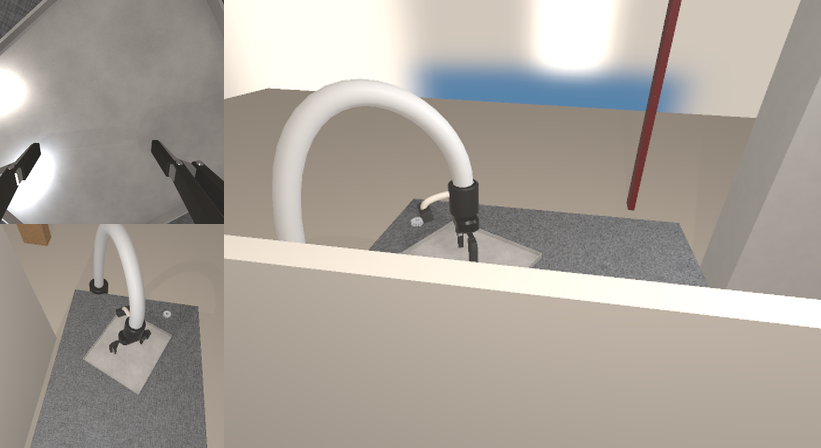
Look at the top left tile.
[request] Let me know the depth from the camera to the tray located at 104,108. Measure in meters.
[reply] 0.150 meters.
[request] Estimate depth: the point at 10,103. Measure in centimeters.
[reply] 13.9 centimeters.
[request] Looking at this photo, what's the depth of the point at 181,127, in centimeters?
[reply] 16.4 centimeters.
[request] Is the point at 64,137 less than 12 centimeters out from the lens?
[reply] Nope.
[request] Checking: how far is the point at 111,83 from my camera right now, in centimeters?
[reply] 14.4 centimeters.
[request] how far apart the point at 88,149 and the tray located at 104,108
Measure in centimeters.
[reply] 4.7 centimeters.
